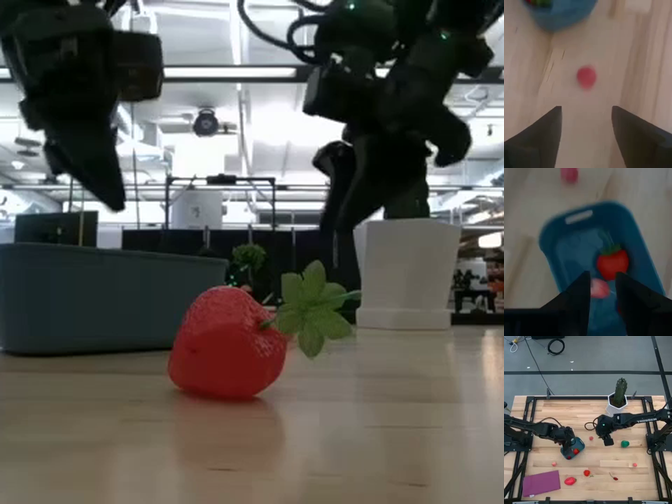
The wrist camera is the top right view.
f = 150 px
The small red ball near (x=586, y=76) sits 8.7 centimeters from the gripper's fingertips.
